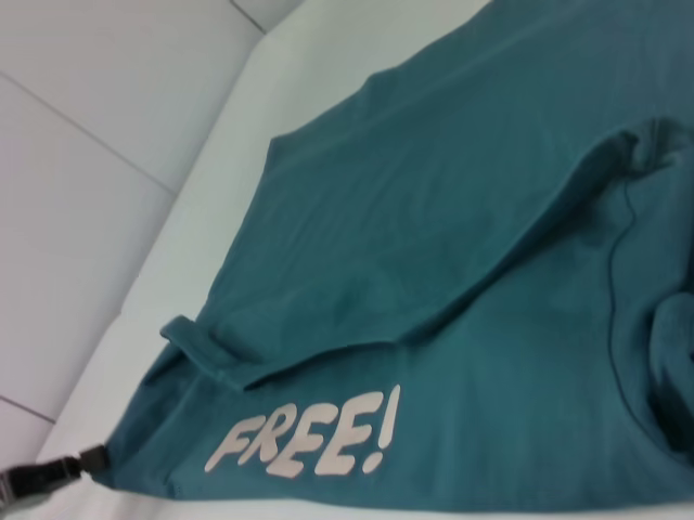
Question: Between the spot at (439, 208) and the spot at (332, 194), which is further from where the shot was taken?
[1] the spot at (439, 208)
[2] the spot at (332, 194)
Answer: 2

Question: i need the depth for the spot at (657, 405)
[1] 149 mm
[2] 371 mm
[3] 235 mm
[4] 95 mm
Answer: 3

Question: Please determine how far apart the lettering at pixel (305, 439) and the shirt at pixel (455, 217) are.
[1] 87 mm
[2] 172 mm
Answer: 2

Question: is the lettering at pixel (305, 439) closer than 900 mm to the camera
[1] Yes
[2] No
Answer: 1

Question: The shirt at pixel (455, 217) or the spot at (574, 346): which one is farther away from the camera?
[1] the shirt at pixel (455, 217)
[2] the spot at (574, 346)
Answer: 1

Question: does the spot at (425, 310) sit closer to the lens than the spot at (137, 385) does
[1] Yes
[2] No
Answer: 1

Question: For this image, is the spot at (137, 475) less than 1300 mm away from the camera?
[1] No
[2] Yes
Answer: 2

